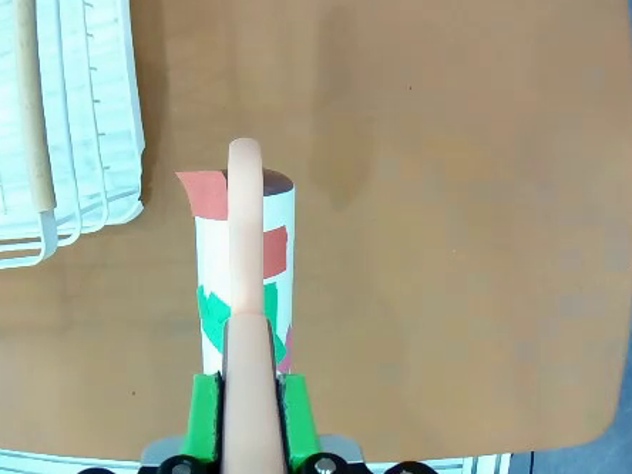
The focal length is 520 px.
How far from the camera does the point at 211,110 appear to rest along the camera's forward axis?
393 millimetres

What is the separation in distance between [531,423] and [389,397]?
145 millimetres

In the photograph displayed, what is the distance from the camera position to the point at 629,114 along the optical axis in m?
0.368

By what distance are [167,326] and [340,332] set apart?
0.154 metres

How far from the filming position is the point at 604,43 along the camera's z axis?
35.6cm

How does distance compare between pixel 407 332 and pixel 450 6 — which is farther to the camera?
pixel 407 332

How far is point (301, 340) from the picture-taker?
435 mm

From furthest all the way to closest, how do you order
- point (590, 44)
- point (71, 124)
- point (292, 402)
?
point (71, 124) > point (590, 44) > point (292, 402)

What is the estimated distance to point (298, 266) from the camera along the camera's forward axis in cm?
41.9

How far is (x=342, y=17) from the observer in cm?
36.9

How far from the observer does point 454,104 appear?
37.9 cm

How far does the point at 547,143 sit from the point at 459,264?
12.2 centimetres

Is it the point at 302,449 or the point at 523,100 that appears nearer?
the point at 302,449

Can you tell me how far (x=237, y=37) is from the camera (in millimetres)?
378

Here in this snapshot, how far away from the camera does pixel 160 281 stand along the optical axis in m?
0.431

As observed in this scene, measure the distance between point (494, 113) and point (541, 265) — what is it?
130 mm

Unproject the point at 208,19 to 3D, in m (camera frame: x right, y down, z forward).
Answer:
(-0.080, -0.172, 0.375)

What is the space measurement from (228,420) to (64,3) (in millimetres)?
398

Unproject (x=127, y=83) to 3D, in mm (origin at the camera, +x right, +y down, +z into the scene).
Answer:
(-149, -126, 385)

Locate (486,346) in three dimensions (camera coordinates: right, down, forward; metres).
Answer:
(0.148, 0.092, 0.424)

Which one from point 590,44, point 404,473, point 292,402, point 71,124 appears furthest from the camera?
point 71,124

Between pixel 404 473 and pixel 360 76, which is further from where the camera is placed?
pixel 360 76

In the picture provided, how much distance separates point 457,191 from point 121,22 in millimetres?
300
